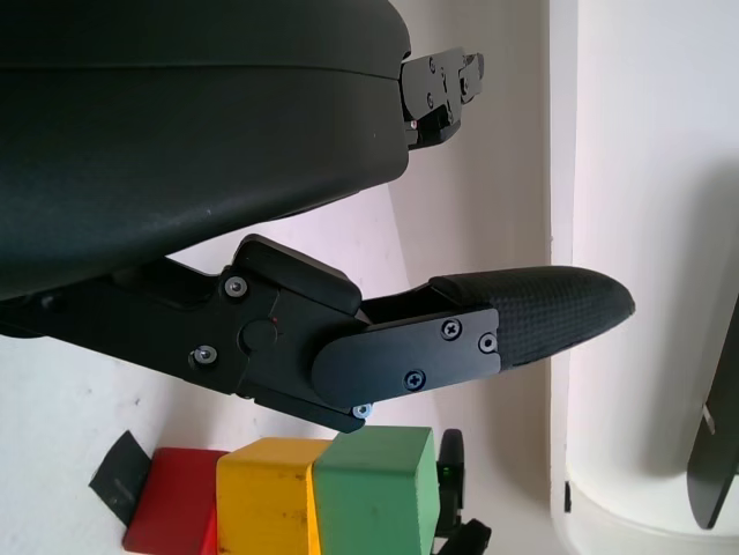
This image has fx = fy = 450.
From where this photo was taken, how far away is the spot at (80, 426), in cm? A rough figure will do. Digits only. 19
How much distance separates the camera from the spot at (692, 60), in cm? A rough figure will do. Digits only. 43
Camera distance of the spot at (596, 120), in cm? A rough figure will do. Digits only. 47
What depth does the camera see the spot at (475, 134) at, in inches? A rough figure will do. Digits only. 20
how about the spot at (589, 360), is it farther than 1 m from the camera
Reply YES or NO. NO.
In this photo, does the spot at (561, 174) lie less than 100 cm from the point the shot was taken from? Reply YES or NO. YES.
